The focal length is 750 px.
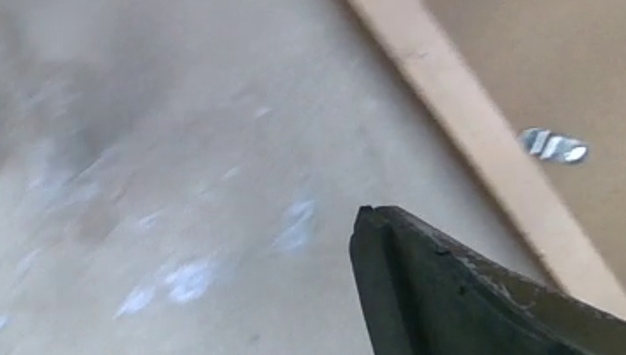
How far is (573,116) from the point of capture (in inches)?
9.46

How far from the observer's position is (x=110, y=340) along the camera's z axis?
0.24 meters

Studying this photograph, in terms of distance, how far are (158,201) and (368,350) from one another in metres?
0.09

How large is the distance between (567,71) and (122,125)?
0.13m

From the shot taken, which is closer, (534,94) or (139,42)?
(139,42)

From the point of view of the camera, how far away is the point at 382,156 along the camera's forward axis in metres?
0.24

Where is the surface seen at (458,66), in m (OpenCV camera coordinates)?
(0.039, -0.031, 0.214)

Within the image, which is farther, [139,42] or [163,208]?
[163,208]

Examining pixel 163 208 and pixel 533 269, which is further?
pixel 533 269

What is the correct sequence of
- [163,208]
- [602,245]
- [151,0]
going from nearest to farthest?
[151,0], [163,208], [602,245]

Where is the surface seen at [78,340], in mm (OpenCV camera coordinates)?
(-74, 52, 233)

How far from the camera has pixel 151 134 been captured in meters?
0.21

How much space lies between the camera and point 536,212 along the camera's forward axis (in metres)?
0.24

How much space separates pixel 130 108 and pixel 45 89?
0.082 ft

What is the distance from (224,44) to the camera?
21.1 cm

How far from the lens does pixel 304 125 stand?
227mm

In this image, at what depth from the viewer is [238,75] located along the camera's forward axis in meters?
0.22

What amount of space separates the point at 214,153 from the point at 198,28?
0.126 ft

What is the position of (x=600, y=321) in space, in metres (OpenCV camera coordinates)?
(0.033, 0.017, 0.098)

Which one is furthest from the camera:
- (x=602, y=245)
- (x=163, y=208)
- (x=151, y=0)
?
(x=602, y=245)

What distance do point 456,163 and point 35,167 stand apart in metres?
0.13

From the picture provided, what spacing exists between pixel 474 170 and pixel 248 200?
0.237 feet

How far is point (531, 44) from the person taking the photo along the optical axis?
8.96 inches
